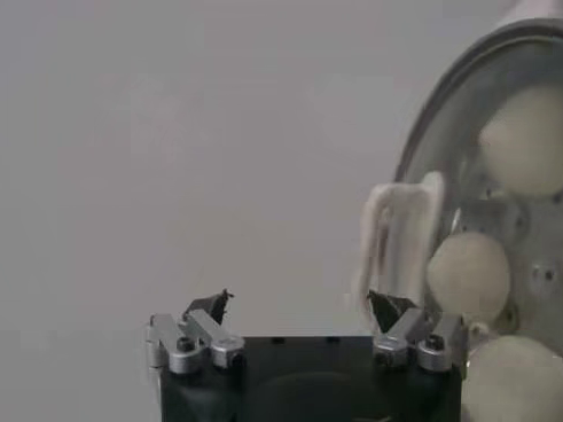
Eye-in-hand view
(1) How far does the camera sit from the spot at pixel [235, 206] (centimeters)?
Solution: about 54.2 centimeters
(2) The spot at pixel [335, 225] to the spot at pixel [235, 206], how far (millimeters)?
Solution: about 148 millimeters
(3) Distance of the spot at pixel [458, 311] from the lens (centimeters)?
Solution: about 29.6 centimeters
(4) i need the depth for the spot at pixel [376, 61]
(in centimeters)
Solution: about 54.7 centimeters
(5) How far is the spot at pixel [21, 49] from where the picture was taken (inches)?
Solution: about 20.0 inches
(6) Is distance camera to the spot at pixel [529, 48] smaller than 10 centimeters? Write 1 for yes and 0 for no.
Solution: 0
